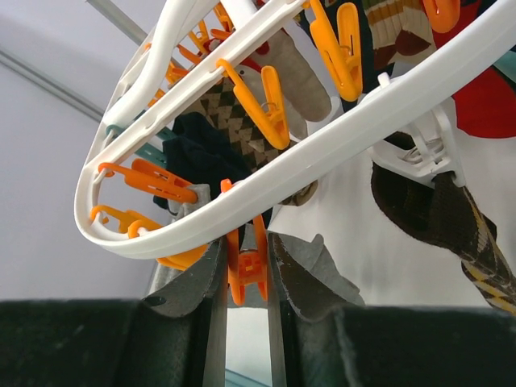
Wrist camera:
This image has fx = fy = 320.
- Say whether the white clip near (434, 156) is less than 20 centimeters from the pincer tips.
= Yes.
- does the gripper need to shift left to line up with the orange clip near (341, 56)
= No.
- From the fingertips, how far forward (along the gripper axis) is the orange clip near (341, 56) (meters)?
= 0.120
